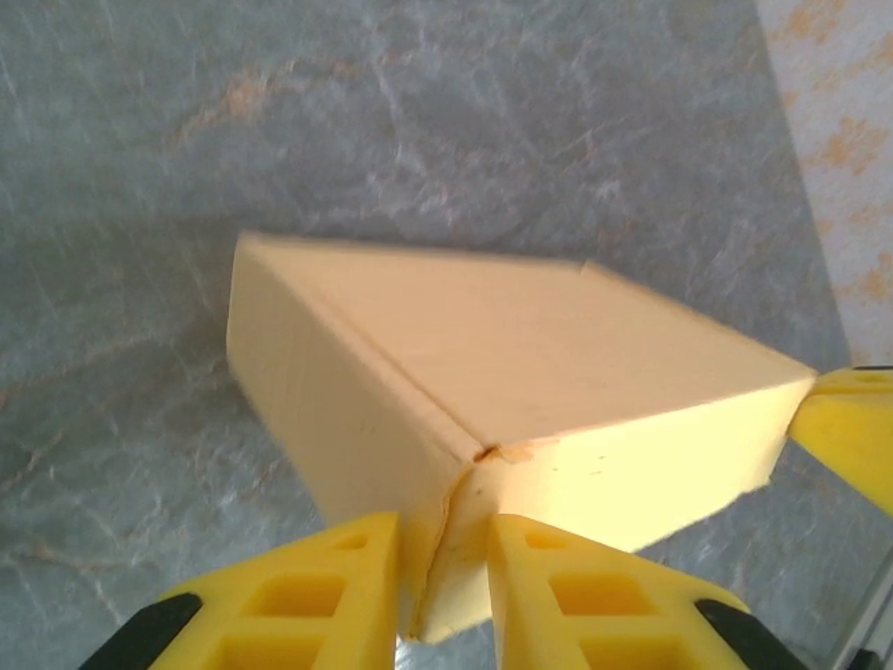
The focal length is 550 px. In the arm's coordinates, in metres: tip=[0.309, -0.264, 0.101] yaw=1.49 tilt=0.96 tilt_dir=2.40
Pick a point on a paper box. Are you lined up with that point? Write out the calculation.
Paper box: at (448, 390)
Going straight down, the gripper lands at: (446, 539)
Offset right in the picture ≈ -0.001 m
Offset up in the picture ≈ 0.026 m
Picture right, in the arm's axes = (cos(yaw), sin(yaw)) = (cos(1.49), sin(1.49)) = (0.081, 0.997)
Picture up, in the arm's axes = (-sin(yaw), cos(yaw)) = (-0.997, 0.081)
Move = offset right × picture right + offset up × picture up = -0.001 × (0.081, 0.997) + 0.026 × (-0.997, 0.081) = (-0.026, 0.001) m
Goal = tip + move = (0.309, -0.264) + (-0.026, 0.001) = (0.283, -0.263) m
Length of the move = √((-0.026)² + 0.001²) = 0.026 m
Lined up (within 0.02 m)? 0.026 ≥ 0.02, so no
